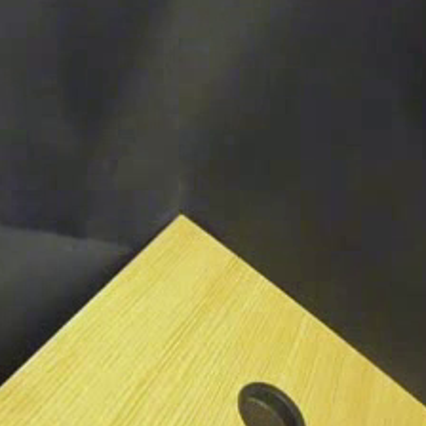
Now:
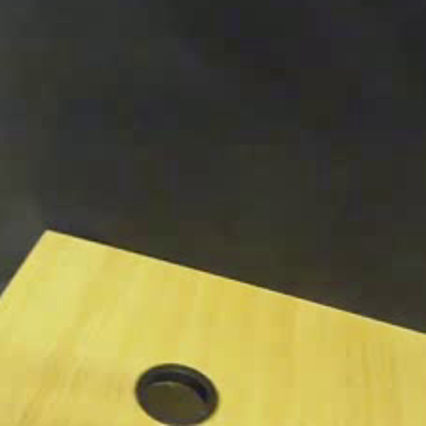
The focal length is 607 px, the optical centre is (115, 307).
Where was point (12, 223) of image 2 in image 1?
[158, 193]
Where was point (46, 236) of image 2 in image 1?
[181, 219]
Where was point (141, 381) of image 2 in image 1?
[244, 392]
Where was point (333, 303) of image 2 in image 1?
[413, 380]
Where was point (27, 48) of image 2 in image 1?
[296, 49]
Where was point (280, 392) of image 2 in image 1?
out of view
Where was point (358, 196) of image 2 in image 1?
out of view
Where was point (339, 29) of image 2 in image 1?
out of view
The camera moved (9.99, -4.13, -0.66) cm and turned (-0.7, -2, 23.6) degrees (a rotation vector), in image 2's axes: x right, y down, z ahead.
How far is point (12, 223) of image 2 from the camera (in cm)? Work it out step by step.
Same point in image 1: (158, 193)
Lens distortion: too large to triangulate
Estimated depth ≈ 48.4 cm
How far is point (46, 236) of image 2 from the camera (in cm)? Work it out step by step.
Same point in image 1: (181, 219)
Lens distortion: too large to triangulate
Estimated depth ≈ 48.9 cm
